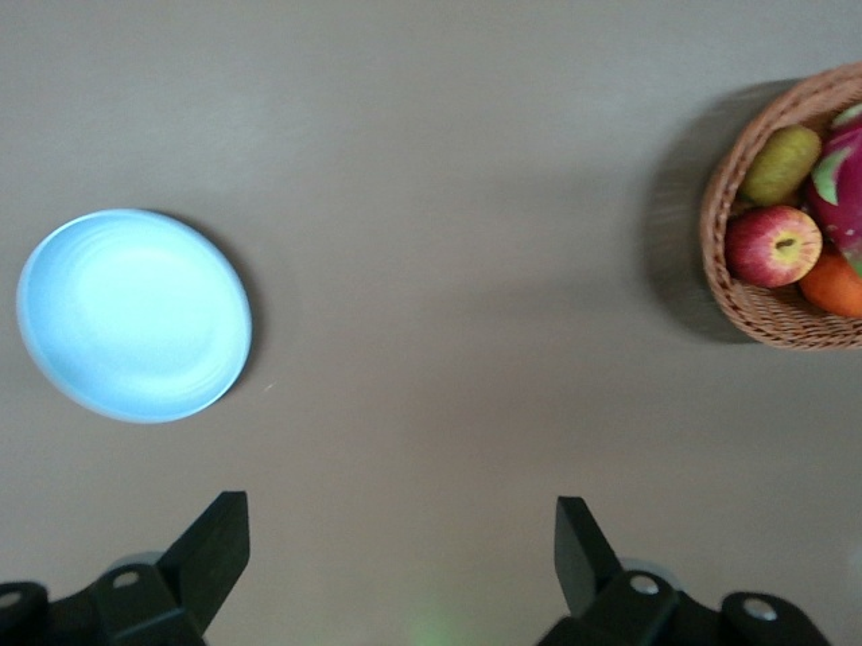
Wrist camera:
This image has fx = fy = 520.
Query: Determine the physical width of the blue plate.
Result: 19.8 centimeters
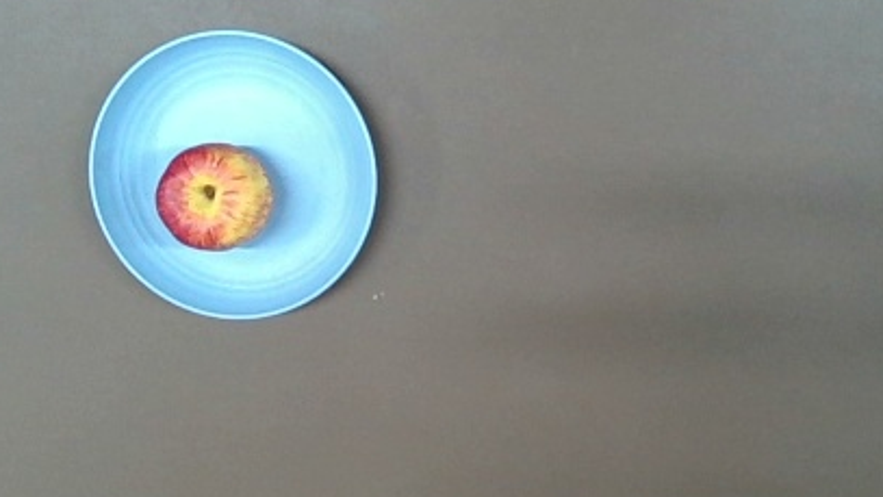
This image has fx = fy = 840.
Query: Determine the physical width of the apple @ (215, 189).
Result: 7.2 centimeters
